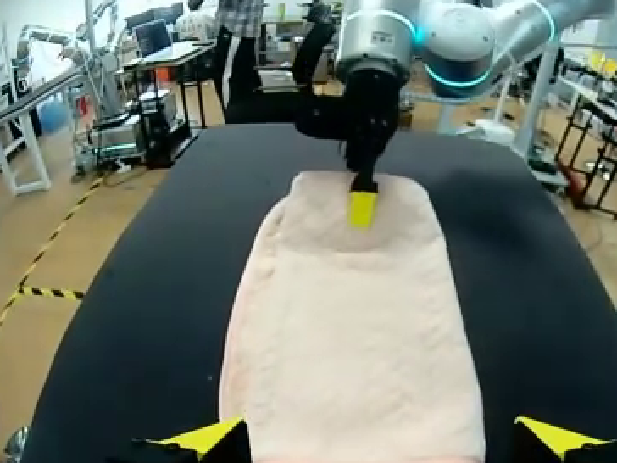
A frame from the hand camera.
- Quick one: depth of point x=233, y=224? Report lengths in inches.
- 18.4 inches
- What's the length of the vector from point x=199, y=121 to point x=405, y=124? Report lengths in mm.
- 1542 millimetres
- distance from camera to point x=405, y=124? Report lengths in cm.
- 212.2 centimetres
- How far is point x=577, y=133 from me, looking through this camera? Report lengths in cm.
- 260.2 centimetres
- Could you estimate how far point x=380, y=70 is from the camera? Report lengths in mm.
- 380 millimetres
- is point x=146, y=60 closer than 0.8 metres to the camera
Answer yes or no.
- no
